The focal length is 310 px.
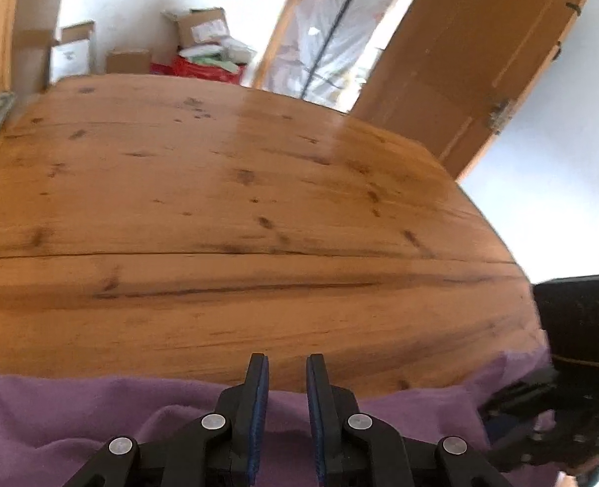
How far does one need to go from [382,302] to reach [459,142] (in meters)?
1.281

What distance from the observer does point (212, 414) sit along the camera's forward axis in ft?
0.239

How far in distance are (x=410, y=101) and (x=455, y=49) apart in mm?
415

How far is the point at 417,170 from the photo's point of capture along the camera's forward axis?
20.93 inches

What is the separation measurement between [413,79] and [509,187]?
2.562 feet

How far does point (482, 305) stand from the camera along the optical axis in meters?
0.318

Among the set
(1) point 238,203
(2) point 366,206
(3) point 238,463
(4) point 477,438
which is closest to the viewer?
(3) point 238,463

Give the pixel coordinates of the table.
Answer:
(203,220)

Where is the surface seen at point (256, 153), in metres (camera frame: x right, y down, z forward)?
(-0.048, -0.103, 0.337)

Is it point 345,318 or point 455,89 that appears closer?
point 345,318

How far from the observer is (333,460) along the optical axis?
2.39 inches

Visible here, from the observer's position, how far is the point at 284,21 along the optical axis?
113.5 cm

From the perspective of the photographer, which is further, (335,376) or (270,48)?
(270,48)

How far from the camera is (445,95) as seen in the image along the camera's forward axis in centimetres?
126.9

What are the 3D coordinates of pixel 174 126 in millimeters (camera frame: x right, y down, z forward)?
(-143, -141, 320)

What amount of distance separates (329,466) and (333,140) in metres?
0.452

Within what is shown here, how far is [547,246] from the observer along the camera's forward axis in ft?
3.546

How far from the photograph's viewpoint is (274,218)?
269mm
